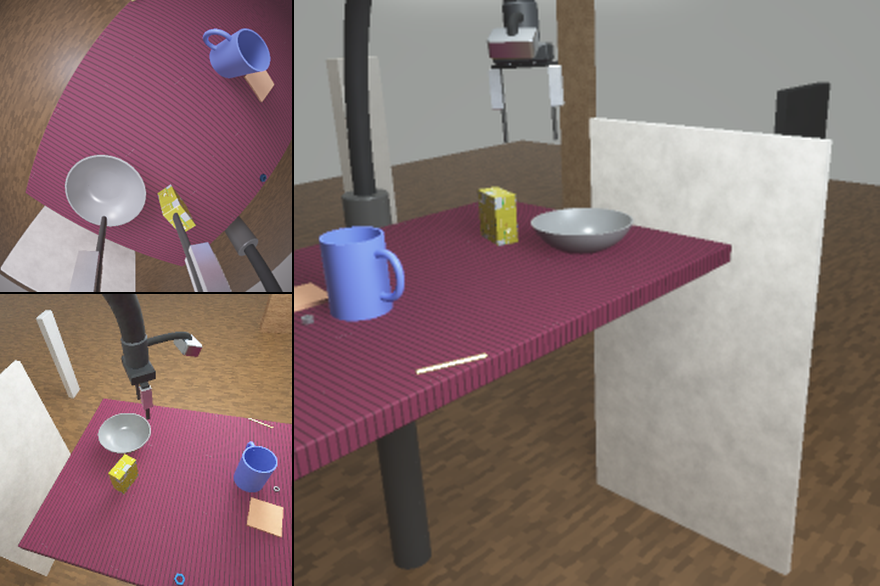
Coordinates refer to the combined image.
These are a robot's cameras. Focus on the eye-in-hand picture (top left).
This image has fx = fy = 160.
Query: How far is the mug @ (231,57) in front of your fingers, counting only the gripper's forward direction, in cm?
Result: Approx. 10.1 centimetres
Query: Tell the distance of the fingers tips to the tile @ (260,84). (in cm)
Result: Approx. 37.8 centimetres
Query: Does the bowl @ (105,190) sit on the left-hand side of the gripper in this picture? Reply YES or NO.
Result: YES
Query: Lateral offset, tool tip to the box @ (174,206), in cm?
Result: 6.9 centimetres to the right
Query: For alignment with the mug @ (231,57), is a left correction of the hand required? Reply YES or NO.
Result: NO
Query: Which direction, up or down in its own view, must the hand go to point right at the mug @ (231,57)?
Result: Up
